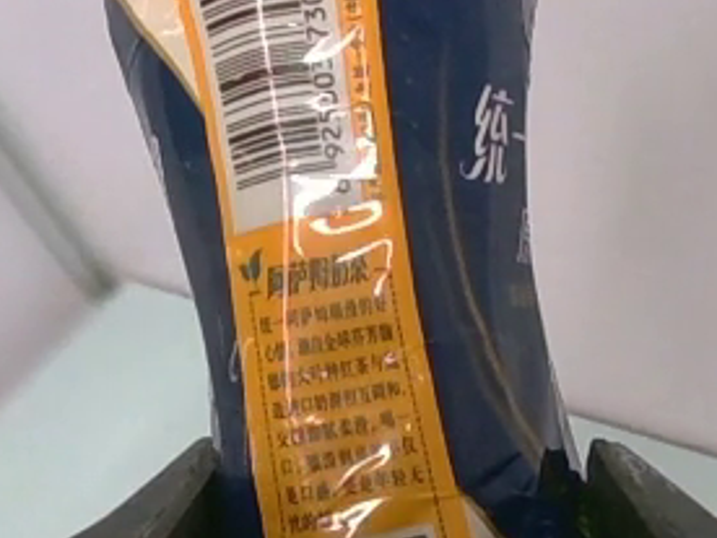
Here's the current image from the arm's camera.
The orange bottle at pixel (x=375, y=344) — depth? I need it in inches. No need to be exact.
4 in
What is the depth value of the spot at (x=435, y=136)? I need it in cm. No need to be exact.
12 cm
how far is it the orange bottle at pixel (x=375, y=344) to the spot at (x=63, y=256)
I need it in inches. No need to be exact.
36 in
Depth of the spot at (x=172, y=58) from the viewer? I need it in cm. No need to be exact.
12 cm
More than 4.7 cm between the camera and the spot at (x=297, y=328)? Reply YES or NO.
YES
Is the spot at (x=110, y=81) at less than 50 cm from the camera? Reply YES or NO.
NO
